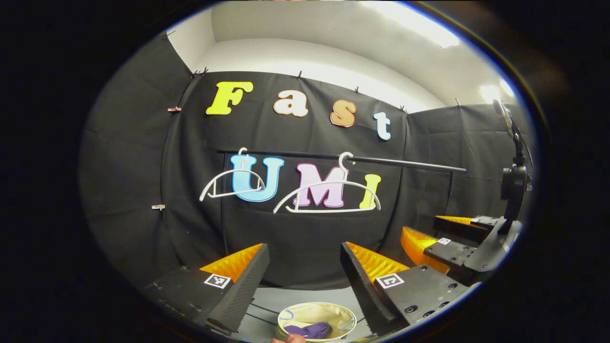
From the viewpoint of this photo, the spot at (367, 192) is 108.1 centimeters away.
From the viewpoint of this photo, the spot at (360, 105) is 112.1 centimeters away.
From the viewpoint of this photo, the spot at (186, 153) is 81.4 centimeters away.
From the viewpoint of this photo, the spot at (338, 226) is 100.0 centimeters away.
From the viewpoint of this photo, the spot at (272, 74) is 97.0 centimeters away.
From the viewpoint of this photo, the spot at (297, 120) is 101.3 centimeters away.
